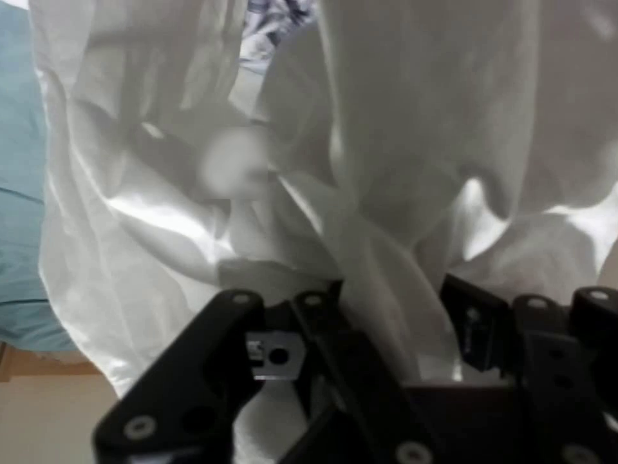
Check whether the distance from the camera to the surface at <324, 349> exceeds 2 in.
Yep.
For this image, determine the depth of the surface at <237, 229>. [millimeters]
152
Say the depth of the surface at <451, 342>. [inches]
5.0
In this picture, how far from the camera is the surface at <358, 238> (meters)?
0.132
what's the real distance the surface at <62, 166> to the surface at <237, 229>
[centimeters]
7.1
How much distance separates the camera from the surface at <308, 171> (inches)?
5.9
